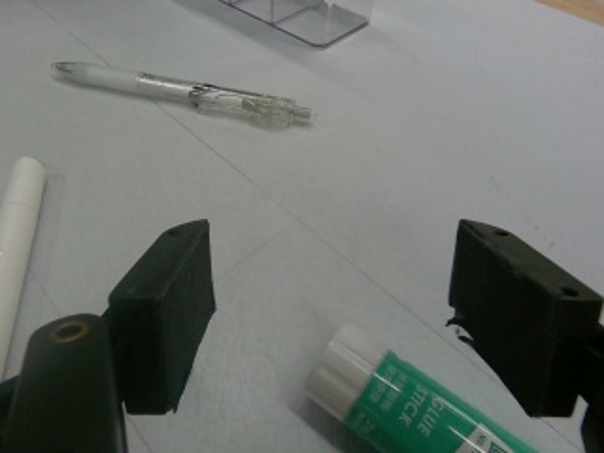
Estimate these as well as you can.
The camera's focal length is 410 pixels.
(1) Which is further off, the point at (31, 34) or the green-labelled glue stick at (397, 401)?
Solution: The point at (31, 34) is more distant.
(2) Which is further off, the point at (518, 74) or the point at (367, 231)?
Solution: The point at (518, 74) is more distant.
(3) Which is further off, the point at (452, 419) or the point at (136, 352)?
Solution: The point at (452, 419) is more distant.
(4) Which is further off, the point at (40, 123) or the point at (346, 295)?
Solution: The point at (40, 123) is more distant.
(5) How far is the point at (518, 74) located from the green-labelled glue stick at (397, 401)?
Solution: The distance is about 9.3 in.
